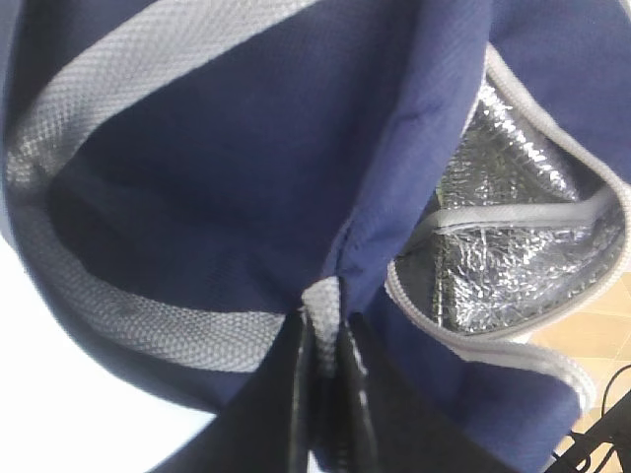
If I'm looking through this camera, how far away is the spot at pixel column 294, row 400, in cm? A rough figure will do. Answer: 8
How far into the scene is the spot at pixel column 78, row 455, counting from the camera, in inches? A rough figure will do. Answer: 9
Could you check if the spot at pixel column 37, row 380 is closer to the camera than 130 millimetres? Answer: no
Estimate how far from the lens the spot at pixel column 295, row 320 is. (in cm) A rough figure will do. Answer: 11
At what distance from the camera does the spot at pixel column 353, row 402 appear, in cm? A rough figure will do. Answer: 8
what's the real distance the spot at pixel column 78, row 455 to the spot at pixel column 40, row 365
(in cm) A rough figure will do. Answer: 5
